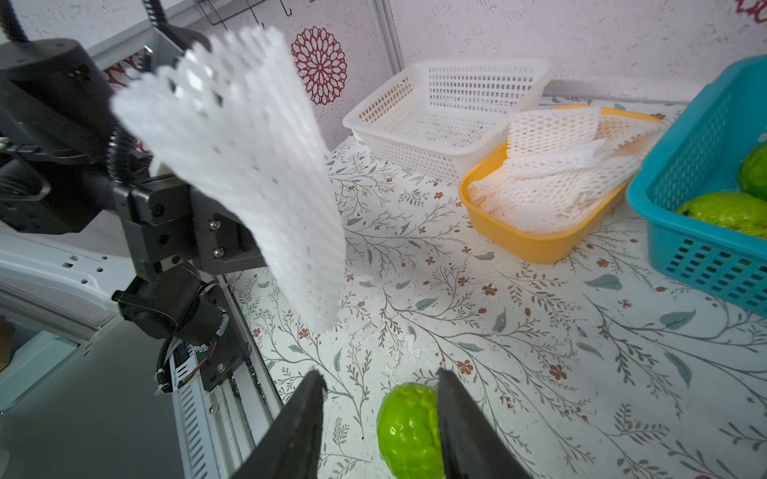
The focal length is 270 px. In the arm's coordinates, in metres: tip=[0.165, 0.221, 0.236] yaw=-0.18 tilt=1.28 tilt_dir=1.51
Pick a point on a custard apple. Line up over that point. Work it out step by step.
Custard apple: at (409, 427)
Spot straight below the gripper: (472, 473)
Offset right in the image: about -0.039 m
Offset up in the image: about 0.022 m
Image right, in the arm's axes = (cos(yaw), sin(yaw)) = (cos(-0.18), sin(-0.18)) = (0.984, -0.179)
Image up, in the arm's axes = (-sin(yaw), cos(yaw)) = (0.179, 0.984)
Move = offset right * image right + offset up * image up = -0.039 * (0.984, -0.179) + 0.022 * (0.179, 0.984) = (-0.034, 0.029) m
Target = tip + move = (0.165, 0.221) + (-0.034, 0.029) = (0.131, 0.250) m
Distance to move = sqrt((-0.034)^2 + 0.029^2) = 0.045 m
Lined up before moving (within 0.02 m)? 0.045 >= 0.02, so no
